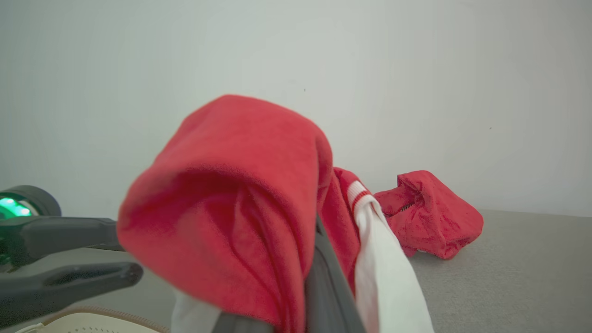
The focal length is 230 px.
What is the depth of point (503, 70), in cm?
58.3
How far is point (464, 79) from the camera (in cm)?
59.6
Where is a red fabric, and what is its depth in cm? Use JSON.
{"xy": [438, 225], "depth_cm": 32.2}
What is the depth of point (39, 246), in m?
0.121
